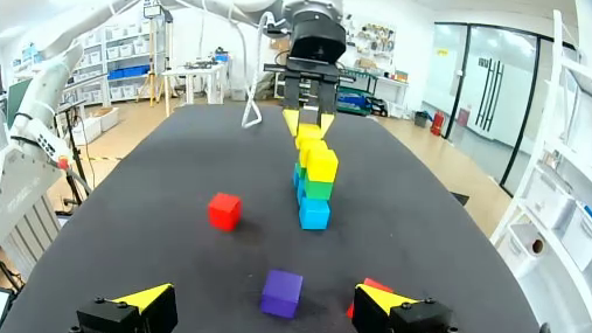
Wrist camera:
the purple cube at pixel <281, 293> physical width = 0.030m
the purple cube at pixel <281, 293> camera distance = 0.190m
